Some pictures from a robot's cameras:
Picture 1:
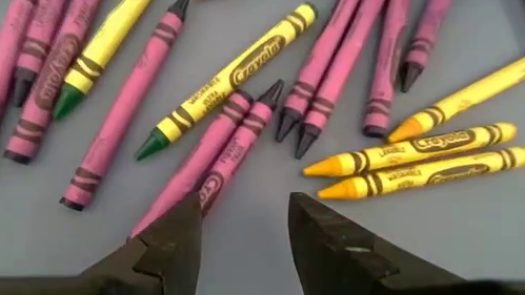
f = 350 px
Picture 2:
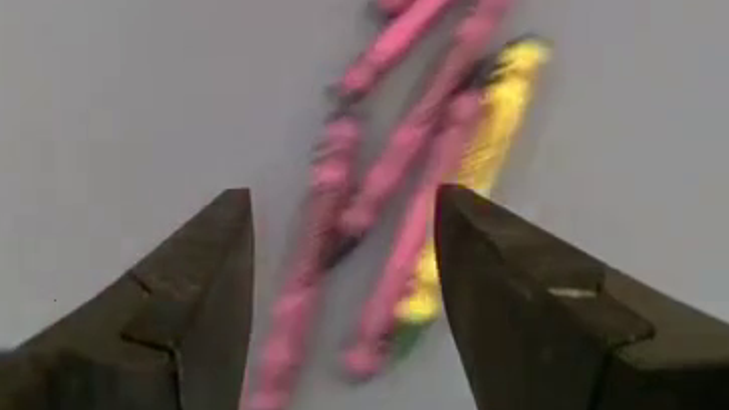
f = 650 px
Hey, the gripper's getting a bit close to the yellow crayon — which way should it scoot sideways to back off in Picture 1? left
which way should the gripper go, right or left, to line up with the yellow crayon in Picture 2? right
